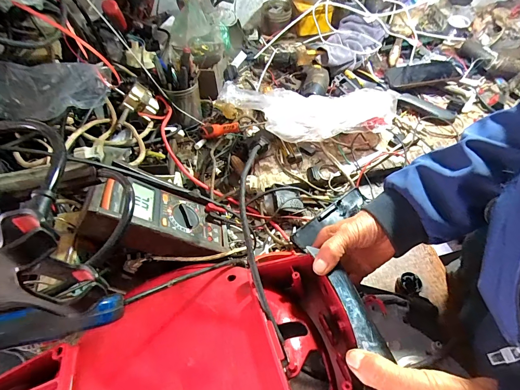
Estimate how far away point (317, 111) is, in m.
0.558
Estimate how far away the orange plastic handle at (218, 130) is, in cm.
64.9
